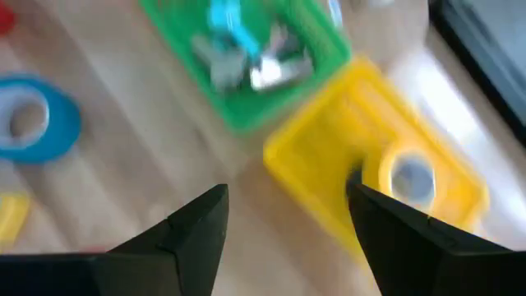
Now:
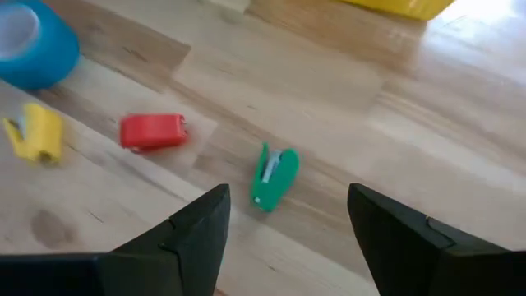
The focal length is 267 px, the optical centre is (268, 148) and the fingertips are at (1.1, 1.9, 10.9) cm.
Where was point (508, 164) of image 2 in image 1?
out of view
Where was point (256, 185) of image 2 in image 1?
out of view
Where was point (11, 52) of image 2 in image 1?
[14, 138]
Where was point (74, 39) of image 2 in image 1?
[77, 125]
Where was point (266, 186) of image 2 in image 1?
out of view
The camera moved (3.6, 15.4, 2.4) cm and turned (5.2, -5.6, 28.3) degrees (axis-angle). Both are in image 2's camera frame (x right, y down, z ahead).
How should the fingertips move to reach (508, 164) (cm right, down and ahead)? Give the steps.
Match in image 1: out of view, so can't triangulate
Depth by eye ~ 17.2 cm
Right of the camera ~ 15.6 cm
Down from the camera ~ 1.1 cm
Offset = (right, down, depth) - fingertips = (15.6, 1.1, 17.2) - (1.1, 1.9, 10.9) = (14.5, -0.8, 6.3) cm
Would closing now pinch that exact spot? no
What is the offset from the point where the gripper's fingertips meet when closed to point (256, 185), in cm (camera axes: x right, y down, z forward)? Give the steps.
Match in image 1: out of view, so can't triangulate
Depth by eye ~ 15.5 cm
Right of the camera = (x - centre x) * depth / focal length = (256 - 268) * 15.5 / 267 = -0.7 cm
Down from the camera = (y - centre y) * depth / focal length = (185 - 148) * 15.5 / 267 = 2.1 cm
Offset = (right, down, depth) - fingertips = (-0.7, 2.1, 15.5) - (1.1, 1.9, 10.9) = (-1.8, 0.2, 4.6) cm
Would closing now pinch that exact spot? no
